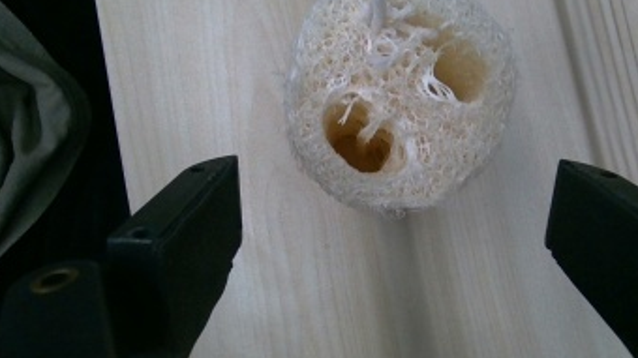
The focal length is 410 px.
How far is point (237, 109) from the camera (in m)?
0.18
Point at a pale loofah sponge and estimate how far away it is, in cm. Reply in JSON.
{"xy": [400, 83], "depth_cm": 10.4}
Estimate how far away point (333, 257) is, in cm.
17.9
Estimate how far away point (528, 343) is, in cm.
17.2
